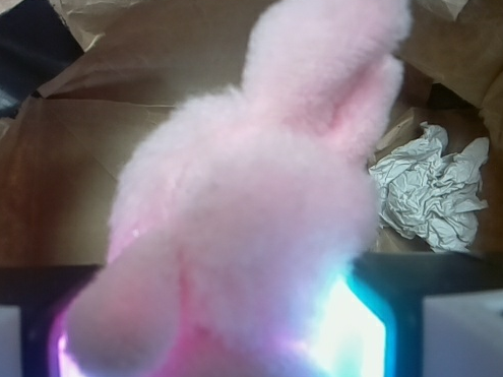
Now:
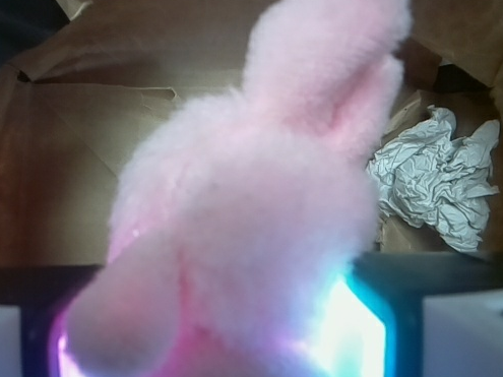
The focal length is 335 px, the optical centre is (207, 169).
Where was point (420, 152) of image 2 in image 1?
[412, 168]
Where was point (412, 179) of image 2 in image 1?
[403, 194]
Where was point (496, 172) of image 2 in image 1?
[485, 186]
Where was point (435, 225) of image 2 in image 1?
[426, 237]
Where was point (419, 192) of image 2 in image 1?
[410, 206]
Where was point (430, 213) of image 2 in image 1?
[421, 226]
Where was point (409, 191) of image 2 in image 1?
[400, 205]
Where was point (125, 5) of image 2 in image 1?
[133, 28]
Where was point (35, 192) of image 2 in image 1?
[45, 202]
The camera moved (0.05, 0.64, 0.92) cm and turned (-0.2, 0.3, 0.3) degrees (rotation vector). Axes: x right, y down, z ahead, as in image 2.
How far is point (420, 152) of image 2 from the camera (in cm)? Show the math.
Match in image 1: (412, 168)
Lens distortion: too large to triangulate
Depth by eye ≈ 15.6 cm
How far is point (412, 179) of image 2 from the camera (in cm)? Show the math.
Match in image 1: (403, 194)
Lens distortion: too large to triangulate
Depth by eye ≈ 15.5 cm
